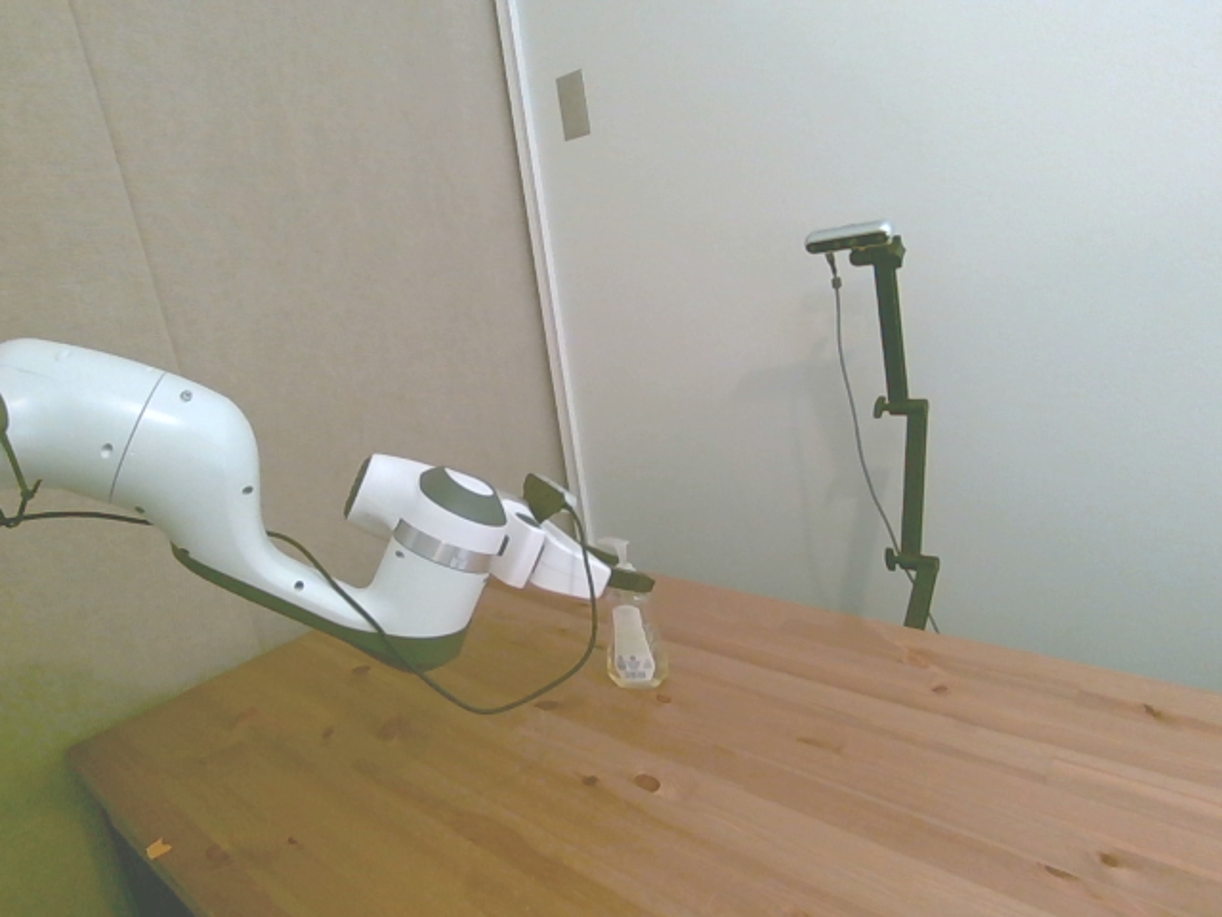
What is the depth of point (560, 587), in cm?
75.5
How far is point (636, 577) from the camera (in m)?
0.872
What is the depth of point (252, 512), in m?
0.525
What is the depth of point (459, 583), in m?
0.647
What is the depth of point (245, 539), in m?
0.531
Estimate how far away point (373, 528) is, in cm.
72.9
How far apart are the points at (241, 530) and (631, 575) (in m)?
0.448
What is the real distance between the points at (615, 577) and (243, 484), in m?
0.441
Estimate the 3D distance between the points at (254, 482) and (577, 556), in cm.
32.9
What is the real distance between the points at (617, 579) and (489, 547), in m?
0.226
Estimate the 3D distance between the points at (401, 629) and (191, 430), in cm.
24.2
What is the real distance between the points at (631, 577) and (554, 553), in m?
0.146
